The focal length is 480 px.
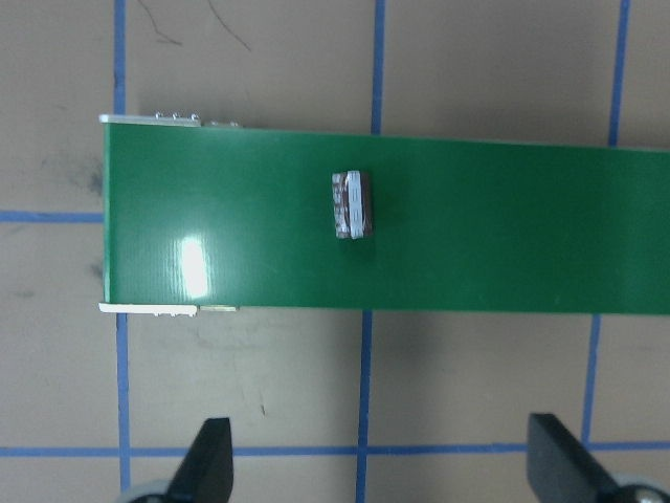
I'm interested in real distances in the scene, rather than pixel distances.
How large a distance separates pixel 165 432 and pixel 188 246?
0.724 feet

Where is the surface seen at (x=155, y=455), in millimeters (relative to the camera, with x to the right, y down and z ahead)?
(-194, 216, 509)

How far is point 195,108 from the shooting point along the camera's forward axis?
0.464m

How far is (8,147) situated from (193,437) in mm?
339

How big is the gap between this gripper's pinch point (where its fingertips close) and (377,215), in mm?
278

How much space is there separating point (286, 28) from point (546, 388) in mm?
461

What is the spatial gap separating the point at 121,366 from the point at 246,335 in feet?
0.427

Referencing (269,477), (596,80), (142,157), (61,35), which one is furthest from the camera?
(269,477)

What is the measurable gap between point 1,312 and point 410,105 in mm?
454

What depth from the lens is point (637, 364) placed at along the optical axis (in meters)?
0.535

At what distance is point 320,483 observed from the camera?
0.526m

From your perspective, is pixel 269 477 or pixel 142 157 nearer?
pixel 142 157

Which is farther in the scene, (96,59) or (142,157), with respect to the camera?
(96,59)

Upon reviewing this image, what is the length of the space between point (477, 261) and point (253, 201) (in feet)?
0.672

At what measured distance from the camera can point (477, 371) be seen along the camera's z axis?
0.522m

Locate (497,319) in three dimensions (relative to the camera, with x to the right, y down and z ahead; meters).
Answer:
(0.168, 0.073, 0.516)

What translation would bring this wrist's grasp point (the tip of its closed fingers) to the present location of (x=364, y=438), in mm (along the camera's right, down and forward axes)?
(15, 144, 362)

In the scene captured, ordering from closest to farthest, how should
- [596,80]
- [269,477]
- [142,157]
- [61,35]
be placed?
[142,157]
[61,35]
[596,80]
[269,477]

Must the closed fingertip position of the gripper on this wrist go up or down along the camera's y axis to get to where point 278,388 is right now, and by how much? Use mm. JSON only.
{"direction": "down", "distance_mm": 86}

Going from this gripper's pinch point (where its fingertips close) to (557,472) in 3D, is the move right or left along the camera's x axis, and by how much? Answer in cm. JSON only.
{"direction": "right", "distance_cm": 4.5}

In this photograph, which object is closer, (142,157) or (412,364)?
(142,157)

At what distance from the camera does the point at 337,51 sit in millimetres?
466

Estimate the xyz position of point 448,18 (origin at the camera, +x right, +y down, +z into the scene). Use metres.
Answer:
(0.106, -0.225, 0.470)

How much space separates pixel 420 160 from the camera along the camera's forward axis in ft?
1.374

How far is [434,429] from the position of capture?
527mm

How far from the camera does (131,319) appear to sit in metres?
0.488

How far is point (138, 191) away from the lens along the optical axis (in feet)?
1.330
